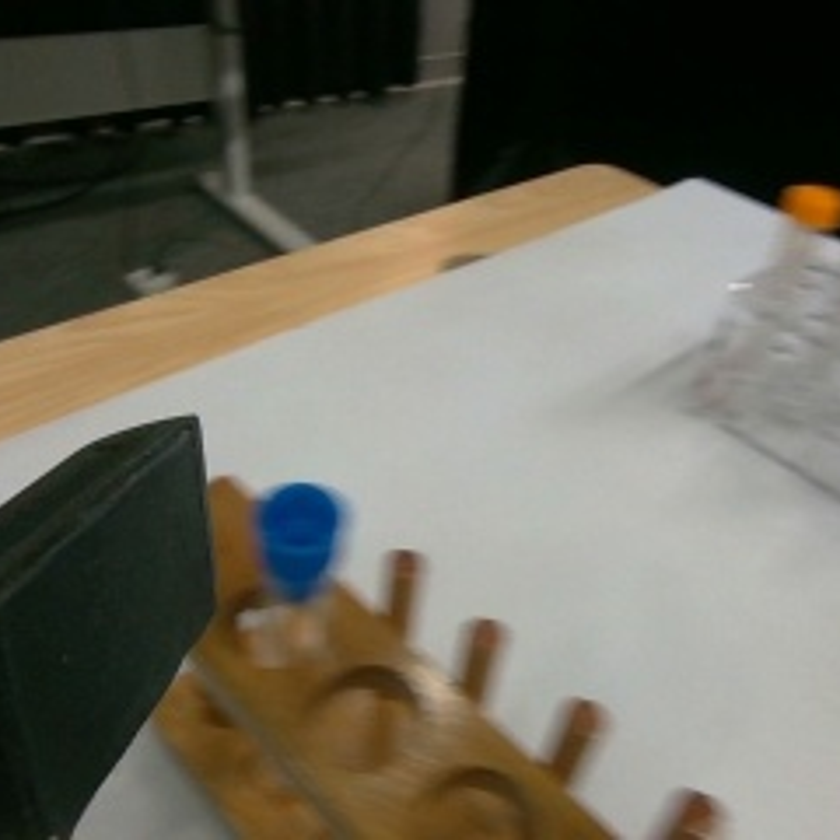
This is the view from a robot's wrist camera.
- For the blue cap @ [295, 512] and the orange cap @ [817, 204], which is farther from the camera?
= orange cap
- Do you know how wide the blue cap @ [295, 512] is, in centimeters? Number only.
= 1.2
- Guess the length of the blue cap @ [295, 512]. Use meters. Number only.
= 0.022
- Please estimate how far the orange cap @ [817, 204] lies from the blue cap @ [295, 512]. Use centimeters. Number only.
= 26.0
